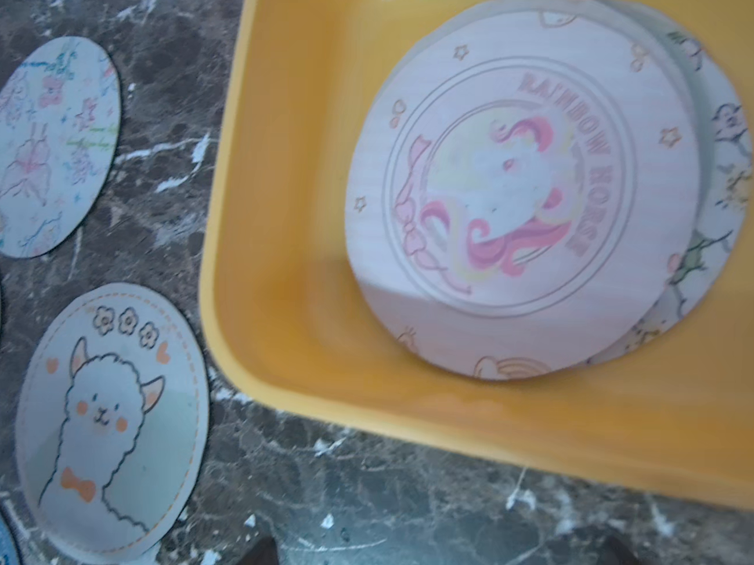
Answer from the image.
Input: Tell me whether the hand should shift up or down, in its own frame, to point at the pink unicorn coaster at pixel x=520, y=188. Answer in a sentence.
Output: In the end effector's frame, the vertical direction toward the pink unicorn coaster at pixel x=520, y=188 is up.
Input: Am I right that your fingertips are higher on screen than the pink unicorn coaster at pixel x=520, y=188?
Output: No.
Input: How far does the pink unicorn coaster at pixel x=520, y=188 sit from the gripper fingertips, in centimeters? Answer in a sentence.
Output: The Euclidean distance from the gripper fingertips to the pink unicorn coaster at pixel x=520, y=188 is 15cm.
